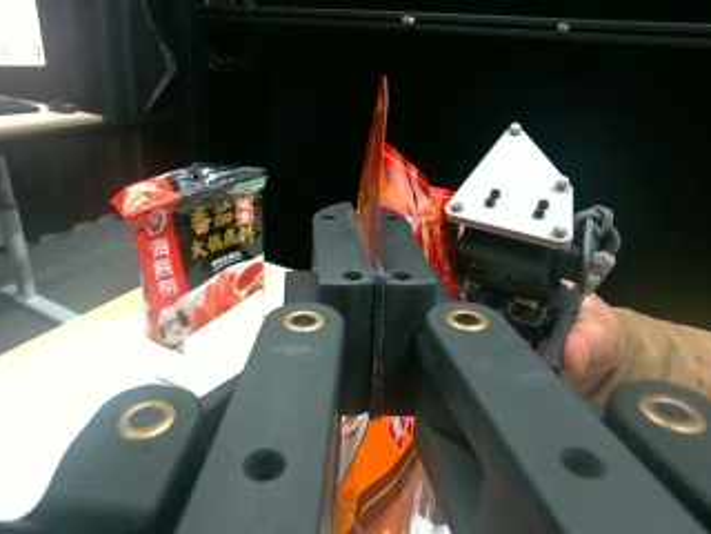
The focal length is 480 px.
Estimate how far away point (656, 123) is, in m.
0.869
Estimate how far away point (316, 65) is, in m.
1.217
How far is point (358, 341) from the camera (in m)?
0.090
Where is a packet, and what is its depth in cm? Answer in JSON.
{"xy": [192, 208], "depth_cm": 45.2}
